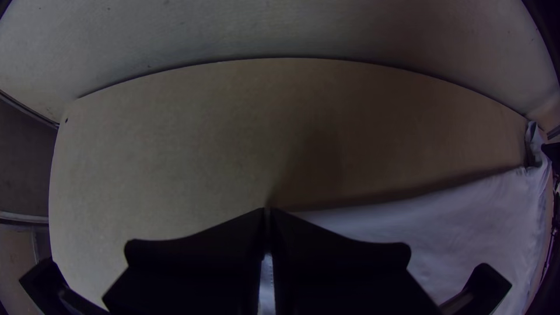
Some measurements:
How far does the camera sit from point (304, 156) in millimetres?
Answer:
129
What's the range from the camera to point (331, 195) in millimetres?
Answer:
123
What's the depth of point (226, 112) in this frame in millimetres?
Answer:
138
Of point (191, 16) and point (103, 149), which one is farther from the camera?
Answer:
point (103, 149)
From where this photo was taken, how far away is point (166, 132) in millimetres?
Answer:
138
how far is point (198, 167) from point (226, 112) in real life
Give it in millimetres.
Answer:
43
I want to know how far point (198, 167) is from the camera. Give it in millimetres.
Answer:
131
